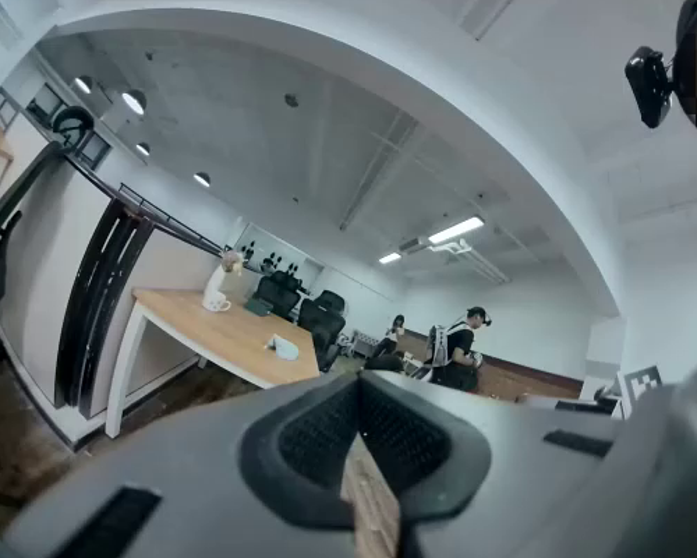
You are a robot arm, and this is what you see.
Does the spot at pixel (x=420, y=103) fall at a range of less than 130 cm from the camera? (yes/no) Yes
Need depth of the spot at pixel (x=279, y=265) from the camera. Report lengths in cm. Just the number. 549.3
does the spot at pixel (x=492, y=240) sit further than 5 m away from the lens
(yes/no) No
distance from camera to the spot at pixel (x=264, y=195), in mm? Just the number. 5421
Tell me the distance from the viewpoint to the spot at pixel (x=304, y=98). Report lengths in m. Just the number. 2.577
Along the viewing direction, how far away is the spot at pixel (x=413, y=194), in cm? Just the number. 351.3
